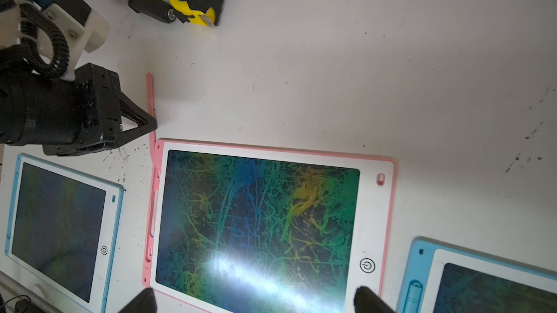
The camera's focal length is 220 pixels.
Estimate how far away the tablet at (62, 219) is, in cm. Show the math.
Real size ≈ 21.0 cm
Edges: (51, 296), (70, 169)
Size in pixels = √((70 − 51)² + (296 − 169)²) = 128 px
Depth = focal length × real size ÷ size in pixels = 220 × 21.0 ÷ 128 = 36.1 cm
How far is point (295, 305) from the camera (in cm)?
22.6
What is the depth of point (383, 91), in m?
0.205
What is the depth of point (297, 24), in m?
0.235
